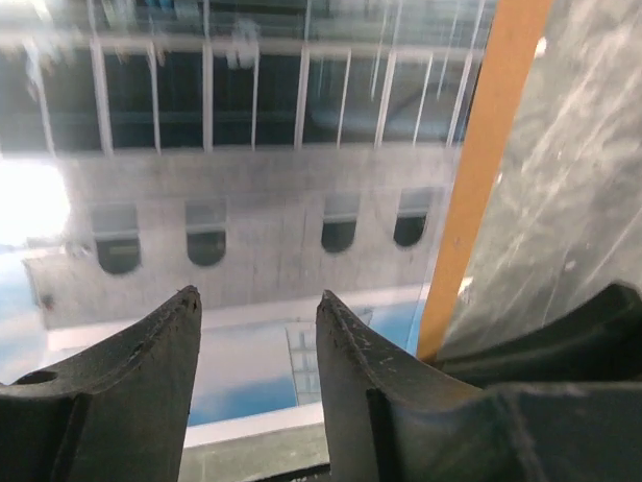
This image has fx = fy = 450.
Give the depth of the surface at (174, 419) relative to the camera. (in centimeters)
10.8cm
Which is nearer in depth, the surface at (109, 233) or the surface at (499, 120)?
the surface at (109, 233)
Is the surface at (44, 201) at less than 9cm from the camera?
no
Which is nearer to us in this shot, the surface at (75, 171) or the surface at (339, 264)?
the surface at (75, 171)
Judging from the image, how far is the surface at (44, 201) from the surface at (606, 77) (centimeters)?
25.8cm
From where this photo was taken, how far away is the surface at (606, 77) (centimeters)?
23.2cm
